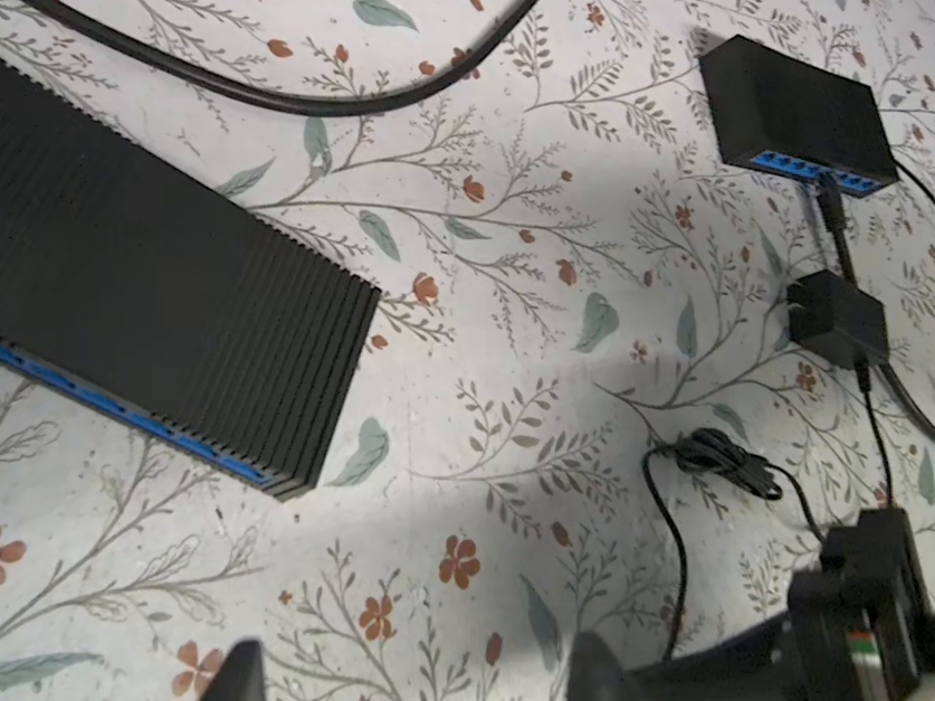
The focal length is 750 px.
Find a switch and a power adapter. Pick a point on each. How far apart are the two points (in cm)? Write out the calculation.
Switch: pixel (97, 263), depth ≈ 20.7 cm
Power adapter: pixel (840, 316), depth ≈ 39.5 cm
Difference in the image plane ≈ 31.3 cm
Depth difference = 39.5 - 20.7 = 18.8 cm
Distance = √(difference in the image plane² + depth difference²) = √(31.3² + 18.8²) = 36.5 cm
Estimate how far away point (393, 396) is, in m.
0.272
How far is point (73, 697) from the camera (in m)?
0.195
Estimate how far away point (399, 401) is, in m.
0.273
